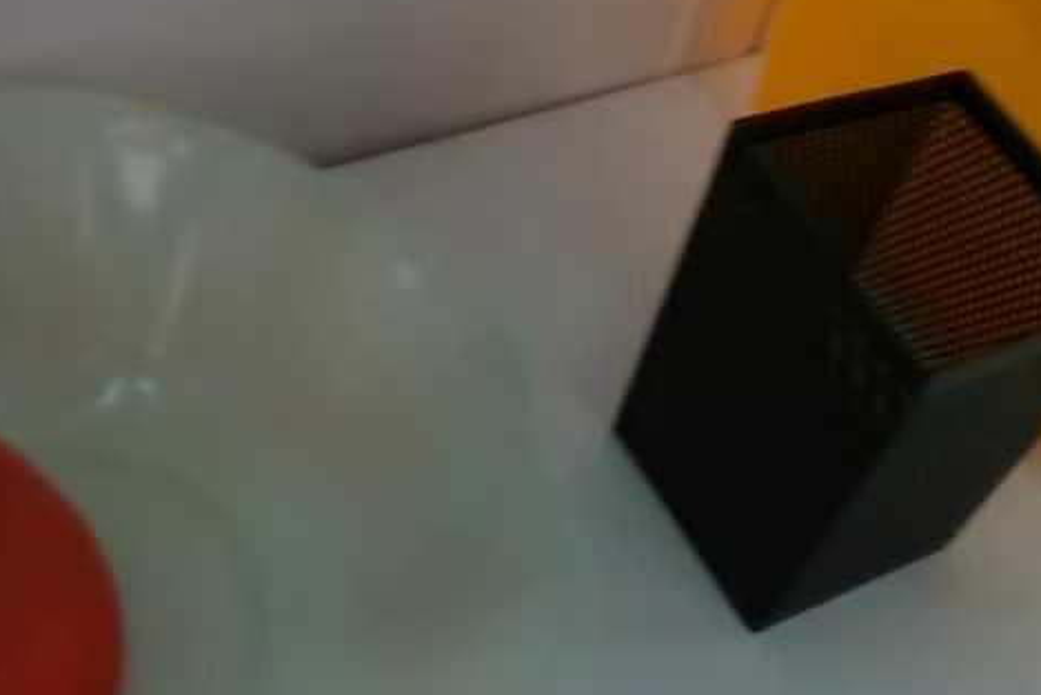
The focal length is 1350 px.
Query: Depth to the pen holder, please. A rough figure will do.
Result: 29 cm
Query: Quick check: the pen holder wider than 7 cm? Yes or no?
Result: yes
